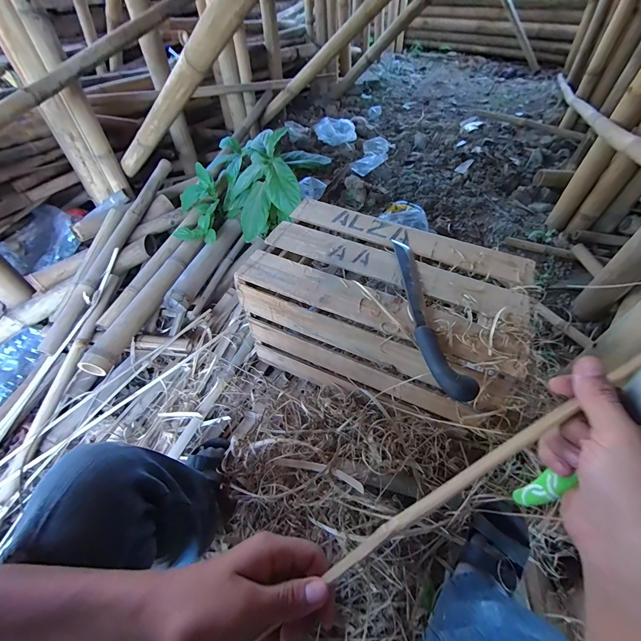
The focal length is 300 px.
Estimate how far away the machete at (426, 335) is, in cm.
58.0
